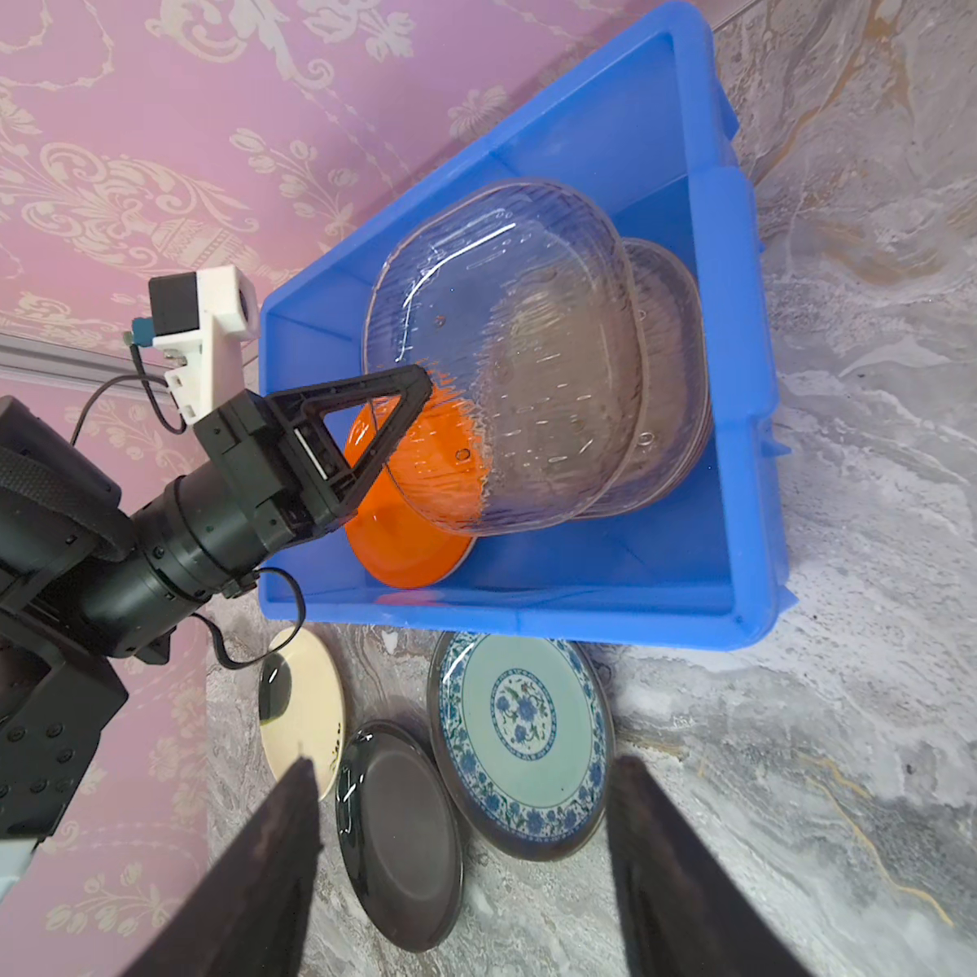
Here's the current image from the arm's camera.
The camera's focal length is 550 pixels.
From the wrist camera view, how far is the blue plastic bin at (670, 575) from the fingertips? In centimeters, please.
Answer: 24.2 cm
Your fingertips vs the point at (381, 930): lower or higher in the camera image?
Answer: Higher
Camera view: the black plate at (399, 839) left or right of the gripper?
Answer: Left
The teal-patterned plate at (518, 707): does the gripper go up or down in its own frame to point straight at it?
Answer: Down
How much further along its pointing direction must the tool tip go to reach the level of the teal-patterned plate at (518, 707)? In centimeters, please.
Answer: 20.6 cm
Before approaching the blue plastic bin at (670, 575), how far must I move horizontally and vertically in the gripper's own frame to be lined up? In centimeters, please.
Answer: Right by 11.7 cm and down by 9.3 cm
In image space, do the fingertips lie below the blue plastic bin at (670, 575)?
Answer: Yes
